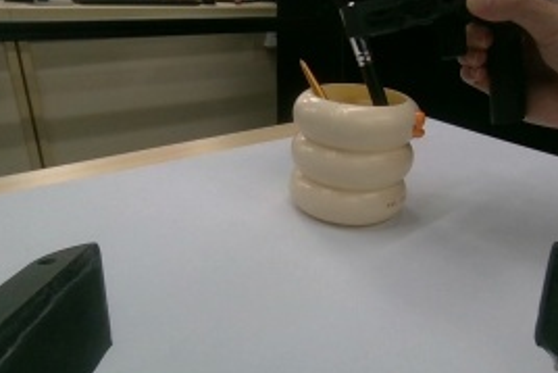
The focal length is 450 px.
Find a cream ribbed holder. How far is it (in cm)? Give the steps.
Location: (350, 155)
Opposite edges: (295, 137), (408, 166)
Apparent size = sqrt((408 - 295)^2 + (166 - 137)^2) = 117 px
True size ≈ 9.3 cm
Depth = focal length * true size / apparent size = 450 * 9.3 / 117 = 35.8 cm
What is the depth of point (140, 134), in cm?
167.5
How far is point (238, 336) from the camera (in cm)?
25.6
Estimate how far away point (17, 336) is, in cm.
6.2
